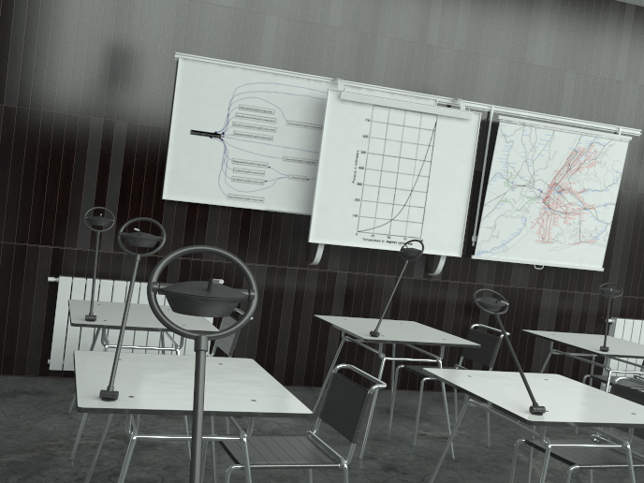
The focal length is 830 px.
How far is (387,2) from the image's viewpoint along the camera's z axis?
616 cm

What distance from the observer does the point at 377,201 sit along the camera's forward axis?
595cm

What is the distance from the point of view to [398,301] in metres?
6.30

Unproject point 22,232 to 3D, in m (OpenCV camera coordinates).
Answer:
(-1.95, -0.06, 5.48)

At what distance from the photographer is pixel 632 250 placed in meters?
6.88

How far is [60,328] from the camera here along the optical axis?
5.51 meters

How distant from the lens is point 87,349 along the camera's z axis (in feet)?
18.3

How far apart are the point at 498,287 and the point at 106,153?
3.14m

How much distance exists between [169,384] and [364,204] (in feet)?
11.0

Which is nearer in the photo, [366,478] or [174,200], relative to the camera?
[366,478]

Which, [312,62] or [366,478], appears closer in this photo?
[366,478]

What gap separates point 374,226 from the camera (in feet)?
19.5

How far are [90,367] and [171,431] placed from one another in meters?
1.80

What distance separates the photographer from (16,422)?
4.46 m

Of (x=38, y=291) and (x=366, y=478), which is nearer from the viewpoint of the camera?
(x=366, y=478)

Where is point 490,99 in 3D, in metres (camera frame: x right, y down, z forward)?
(1.30, -1.10, 6.42)

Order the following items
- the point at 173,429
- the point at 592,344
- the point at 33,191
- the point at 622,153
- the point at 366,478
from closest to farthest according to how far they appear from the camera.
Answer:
the point at 366,478 < the point at 173,429 < the point at 592,344 < the point at 33,191 < the point at 622,153

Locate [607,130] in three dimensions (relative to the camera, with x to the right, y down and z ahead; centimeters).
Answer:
(233, -90, 674)

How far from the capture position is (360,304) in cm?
621

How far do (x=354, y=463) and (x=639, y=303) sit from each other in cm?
371

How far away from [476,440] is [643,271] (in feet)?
9.02

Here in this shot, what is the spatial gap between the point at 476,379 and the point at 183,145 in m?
3.03

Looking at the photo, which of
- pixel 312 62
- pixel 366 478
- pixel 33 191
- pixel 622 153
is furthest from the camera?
pixel 622 153
